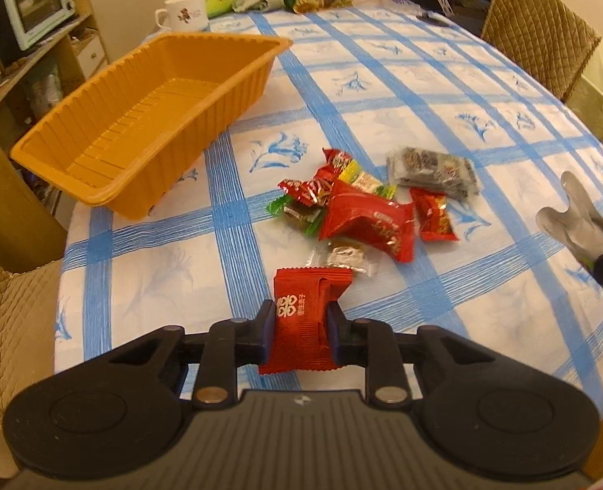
the empty orange tray at column 145, row 112 depth estimate	32.3 cm
farther from viewpoint point column 381, row 173 vs the red snack packet at column 305, row 322	point column 381, row 173
viewer distance to point column 57, row 140	24.9 cm
point column 519, row 189 depth	25.5 cm
camera-nearest of point column 360, row 291 and point column 283, row 98	point column 360, row 291
point column 276, row 173 z distance from camera	26.0 cm
sensor-to-point column 157, row 194 distance	23.2 cm
range the red snack packet at column 305, row 322 to the empty orange tray at column 145, row 112	33.7 cm
